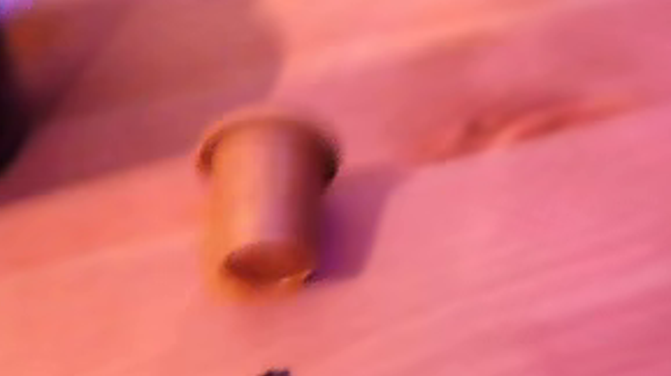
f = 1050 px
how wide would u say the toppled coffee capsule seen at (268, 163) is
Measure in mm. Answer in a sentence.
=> Edge to edge, the toppled coffee capsule seen at (268, 163) spans 23 millimetres.
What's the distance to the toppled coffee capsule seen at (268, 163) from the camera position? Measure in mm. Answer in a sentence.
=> In camera coordinates, the toppled coffee capsule seen at (268, 163) has a depth of 222 millimetres.
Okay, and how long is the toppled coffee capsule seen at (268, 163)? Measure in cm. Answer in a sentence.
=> Physically, the toppled coffee capsule seen at (268, 163) is about 4.1 centimetres in length.
